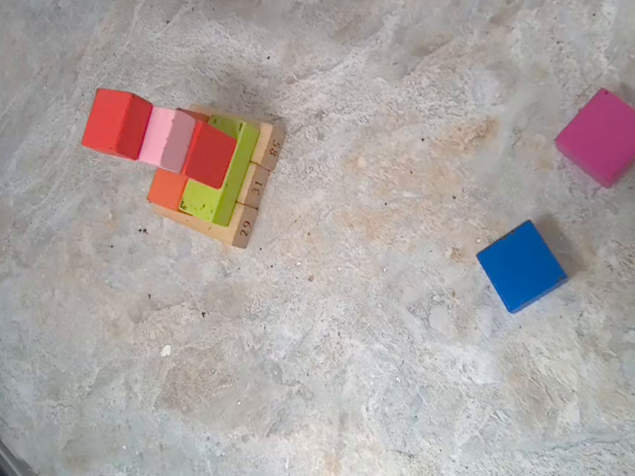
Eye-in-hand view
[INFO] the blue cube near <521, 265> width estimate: 0.03 m.
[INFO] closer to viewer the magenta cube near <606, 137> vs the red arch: The magenta cube.
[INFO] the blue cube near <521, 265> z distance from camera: 0.23 m.
